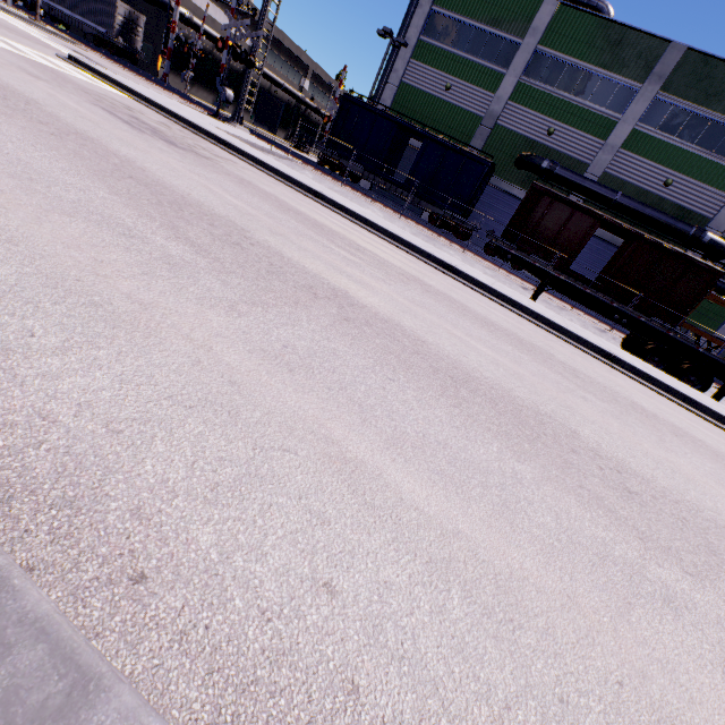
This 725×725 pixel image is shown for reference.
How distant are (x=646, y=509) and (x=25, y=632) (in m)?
4.21

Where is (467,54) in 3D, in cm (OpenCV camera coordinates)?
(735, -2158, 2544)

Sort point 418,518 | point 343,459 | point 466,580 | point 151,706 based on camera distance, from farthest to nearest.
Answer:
point 343,459, point 418,518, point 466,580, point 151,706

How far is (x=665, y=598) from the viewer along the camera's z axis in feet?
7.57

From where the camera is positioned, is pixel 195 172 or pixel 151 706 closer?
pixel 151 706

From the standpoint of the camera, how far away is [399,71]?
27188 millimetres

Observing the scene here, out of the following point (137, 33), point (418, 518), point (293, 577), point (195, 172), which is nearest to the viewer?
point (293, 577)

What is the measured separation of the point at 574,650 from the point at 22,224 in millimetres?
4349

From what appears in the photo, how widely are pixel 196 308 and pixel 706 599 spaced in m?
4.18

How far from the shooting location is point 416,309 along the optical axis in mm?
5668

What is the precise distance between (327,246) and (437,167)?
20.3m

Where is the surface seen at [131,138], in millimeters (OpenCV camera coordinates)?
(-4551, -4417, 7156)

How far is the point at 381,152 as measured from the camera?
80.2 ft

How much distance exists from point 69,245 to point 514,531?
372cm

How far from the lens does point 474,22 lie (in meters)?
24.8

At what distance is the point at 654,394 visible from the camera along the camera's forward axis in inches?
348

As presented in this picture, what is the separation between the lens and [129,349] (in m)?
2.07

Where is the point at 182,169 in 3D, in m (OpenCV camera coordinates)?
(-3.39, -3.64, 6.84)

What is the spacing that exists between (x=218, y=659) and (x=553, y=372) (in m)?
6.34

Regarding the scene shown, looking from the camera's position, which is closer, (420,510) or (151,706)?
(151,706)

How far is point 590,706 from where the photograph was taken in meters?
1.49

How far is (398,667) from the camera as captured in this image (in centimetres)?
130
